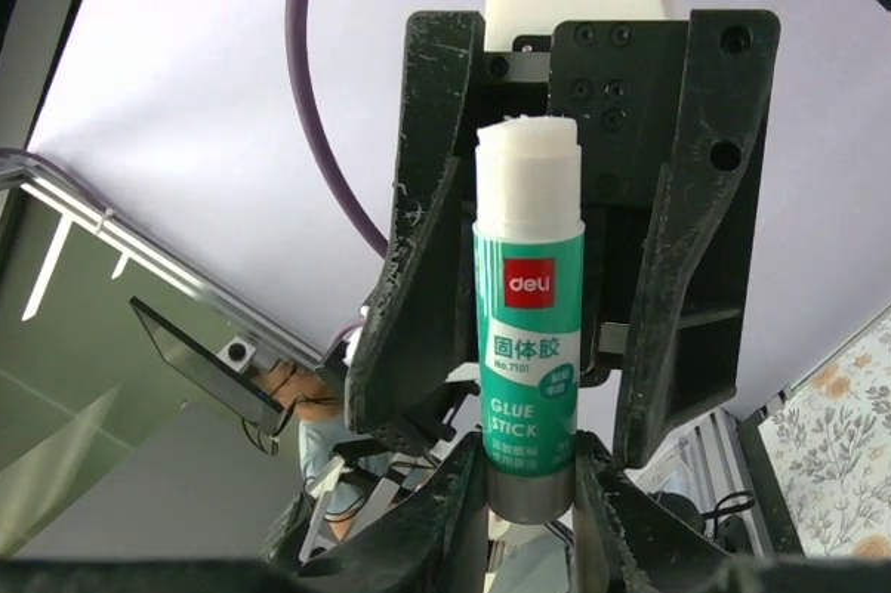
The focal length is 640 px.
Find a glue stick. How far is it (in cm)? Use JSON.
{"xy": [530, 229], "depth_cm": 10.5}
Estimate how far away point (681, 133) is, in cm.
15.5
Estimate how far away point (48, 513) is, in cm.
333.6
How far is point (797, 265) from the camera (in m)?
0.777
